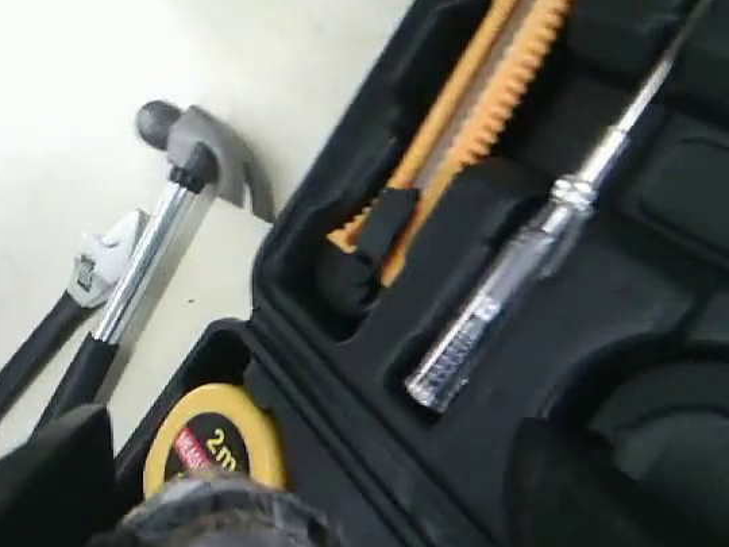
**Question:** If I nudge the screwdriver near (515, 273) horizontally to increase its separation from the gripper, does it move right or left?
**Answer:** right

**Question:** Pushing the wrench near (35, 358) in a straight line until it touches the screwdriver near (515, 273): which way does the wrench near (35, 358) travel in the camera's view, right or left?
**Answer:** right

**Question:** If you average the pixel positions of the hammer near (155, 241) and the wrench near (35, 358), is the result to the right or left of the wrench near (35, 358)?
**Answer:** right

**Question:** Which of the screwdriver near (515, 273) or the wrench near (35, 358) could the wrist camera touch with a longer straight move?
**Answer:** the wrench

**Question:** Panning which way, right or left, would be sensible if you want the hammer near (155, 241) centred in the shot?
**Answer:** left

